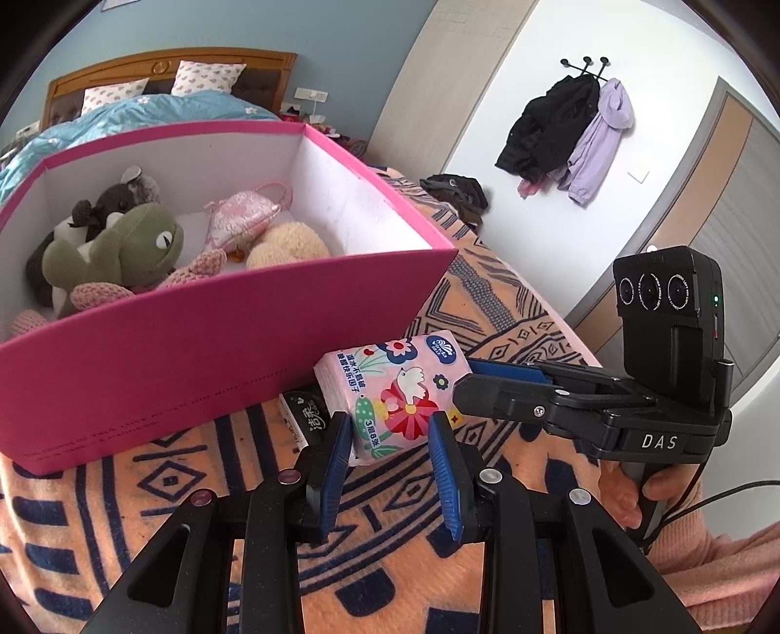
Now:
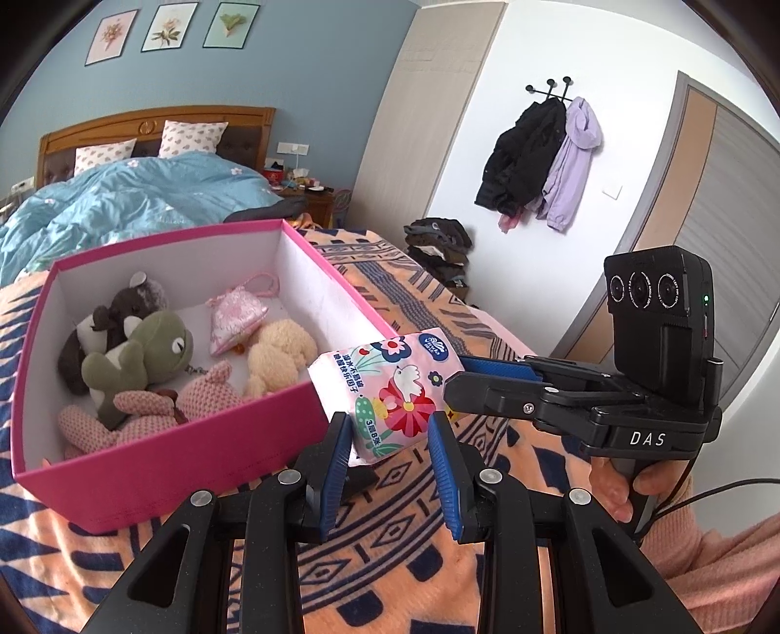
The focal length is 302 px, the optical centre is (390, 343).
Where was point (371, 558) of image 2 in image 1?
[383, 525]
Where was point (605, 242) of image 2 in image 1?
[626, 223]
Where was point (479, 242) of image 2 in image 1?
[496, 204]
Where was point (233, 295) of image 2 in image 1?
[238, 196]
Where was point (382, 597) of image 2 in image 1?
[394, 578]
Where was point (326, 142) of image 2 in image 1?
[347, 91]
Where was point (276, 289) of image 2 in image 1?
[288, 201]
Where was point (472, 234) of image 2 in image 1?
[489, 196]
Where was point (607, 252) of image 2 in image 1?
[626, 233]
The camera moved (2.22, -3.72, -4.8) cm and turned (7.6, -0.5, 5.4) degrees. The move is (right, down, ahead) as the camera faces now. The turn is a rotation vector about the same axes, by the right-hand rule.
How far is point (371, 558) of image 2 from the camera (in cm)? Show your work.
In image 1: (383, 525)
Lens distortion: too large to triangulate
Estimated depth: about 18.3 cm
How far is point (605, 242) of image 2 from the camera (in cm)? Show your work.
In image 1: (626, 223)
Lens distortion: too large to triangulate
Estimated depth: about 103.2 cm
